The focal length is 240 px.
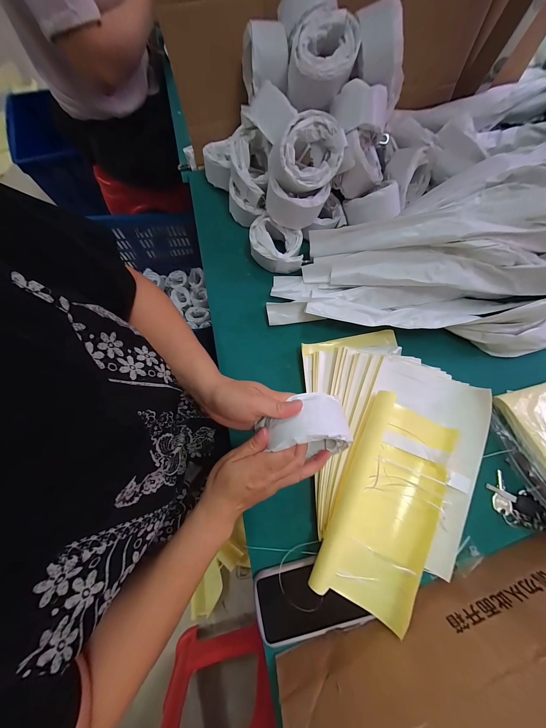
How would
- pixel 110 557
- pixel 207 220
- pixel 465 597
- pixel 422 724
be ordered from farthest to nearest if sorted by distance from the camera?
pixel 207 220
pixel 465 597
pixel 422 724
pixel 110 557

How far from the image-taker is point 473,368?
1.404 ft

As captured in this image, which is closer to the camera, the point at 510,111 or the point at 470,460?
the point at 470,460

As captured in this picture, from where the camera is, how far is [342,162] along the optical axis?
36.5 cm

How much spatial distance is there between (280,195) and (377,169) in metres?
0.20

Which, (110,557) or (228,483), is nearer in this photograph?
(110,557)

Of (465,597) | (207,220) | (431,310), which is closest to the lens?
(465,597)

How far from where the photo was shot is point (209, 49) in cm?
42.3

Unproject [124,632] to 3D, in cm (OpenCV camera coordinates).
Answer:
(-14.1, 25.5, 22.8)

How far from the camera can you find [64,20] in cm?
45.6

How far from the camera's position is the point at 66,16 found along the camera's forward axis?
45.3cm

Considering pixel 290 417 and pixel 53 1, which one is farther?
pixel 53 1

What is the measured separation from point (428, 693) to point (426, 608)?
8.2cm

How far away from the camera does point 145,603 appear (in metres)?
0.24

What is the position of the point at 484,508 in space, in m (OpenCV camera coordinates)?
(0.325, 0.222, 0.368)

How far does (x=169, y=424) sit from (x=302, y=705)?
0.34 meters

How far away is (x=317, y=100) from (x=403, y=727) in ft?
2.53

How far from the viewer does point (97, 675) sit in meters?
0.21

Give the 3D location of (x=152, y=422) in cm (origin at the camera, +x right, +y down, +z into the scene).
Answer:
(-12.1, 5.9, 24.0)

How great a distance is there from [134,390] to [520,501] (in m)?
0.60

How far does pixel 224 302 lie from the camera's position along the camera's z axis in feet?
1.49

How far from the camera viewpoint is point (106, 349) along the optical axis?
0.709ft

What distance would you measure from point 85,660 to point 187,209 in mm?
1102
